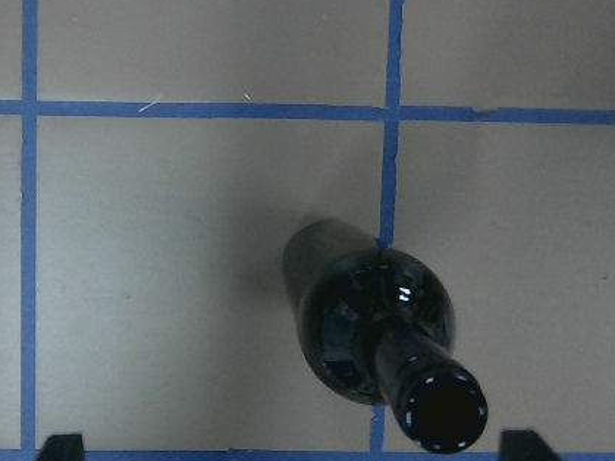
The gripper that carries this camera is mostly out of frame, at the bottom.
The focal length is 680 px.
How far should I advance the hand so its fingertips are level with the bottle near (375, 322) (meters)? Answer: 0.121 meters.
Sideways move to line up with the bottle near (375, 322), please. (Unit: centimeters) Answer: 4.6 centimeters to the right.
